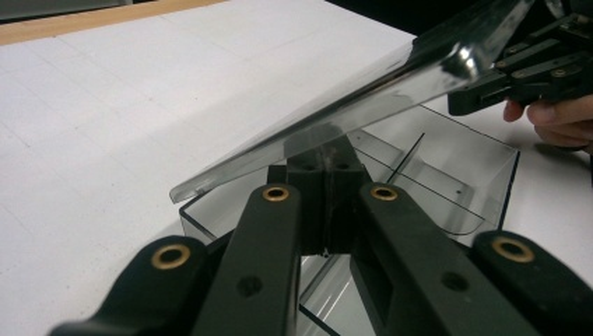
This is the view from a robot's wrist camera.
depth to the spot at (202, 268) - 59 mm.
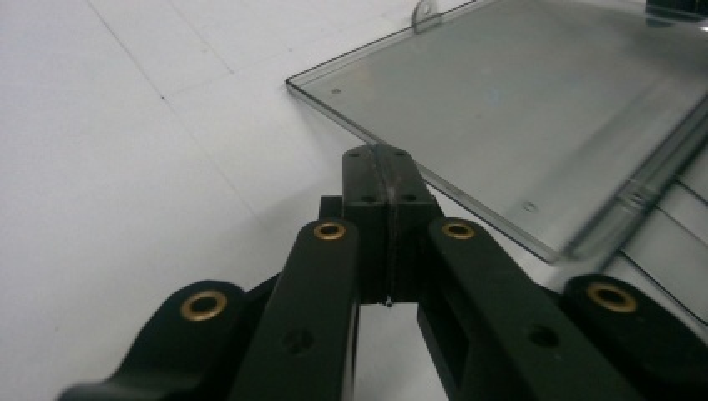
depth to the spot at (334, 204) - 96 mm.
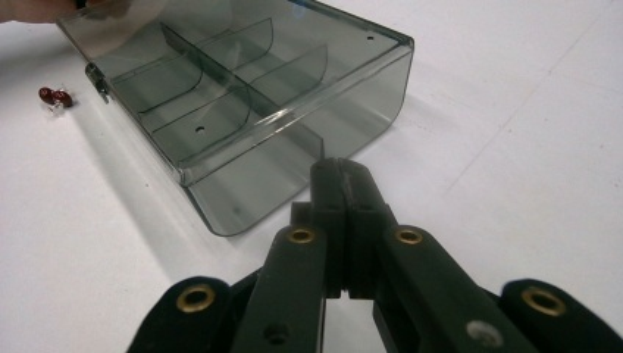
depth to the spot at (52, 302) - 129 mm.
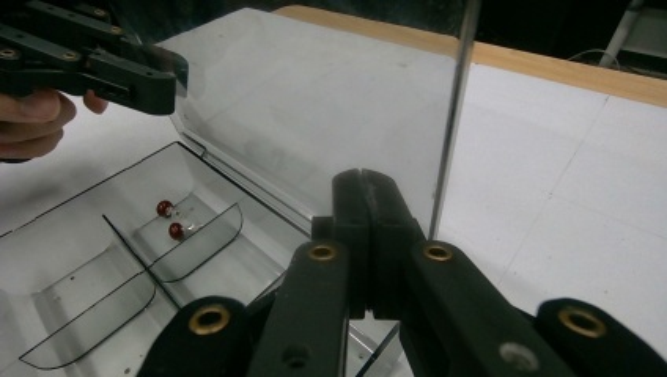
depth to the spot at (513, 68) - 366 mm.
